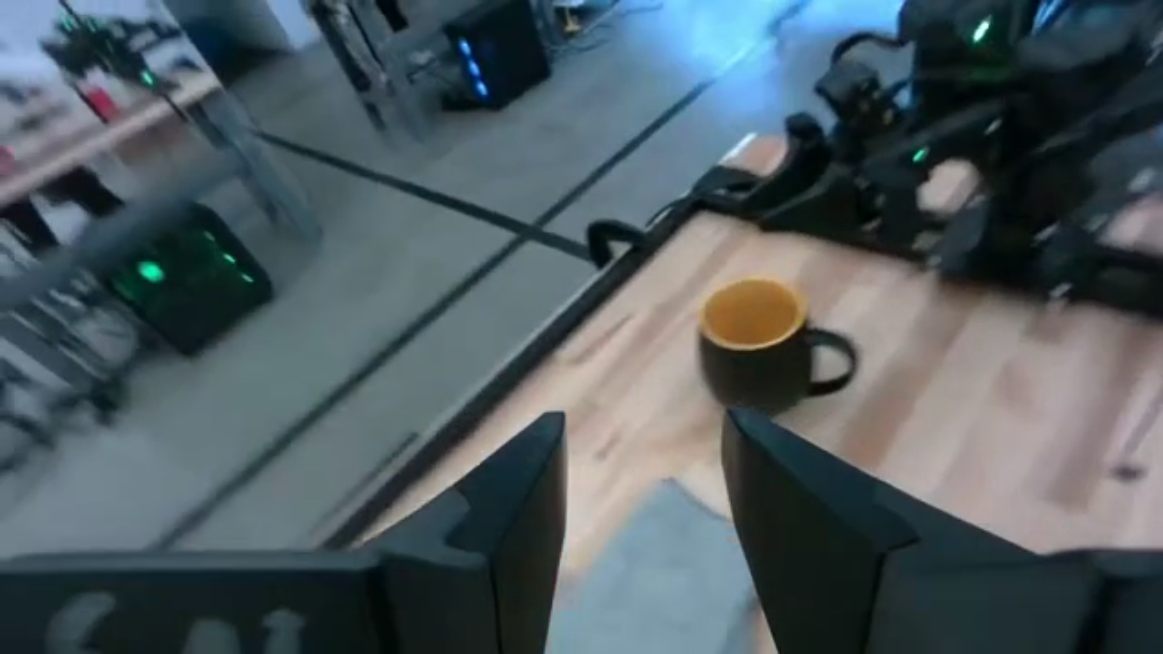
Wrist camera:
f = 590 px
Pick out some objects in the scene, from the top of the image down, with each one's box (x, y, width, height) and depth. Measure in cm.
- black computer tower: [445, 0, 106, 109], 291.3 cm
- wooden desk: [0, 73, 222, 134], 188.6 cm
- black computer tower: [104, 203, 169, 153], 217.8 cm
- wooden desk: [365, 214, 798, 369], 48.9 cm
- black mug: [700, 278, 158, 136], 53.4 cm
- gray cloth: [547, 480, 209, 174], 45.9 cm

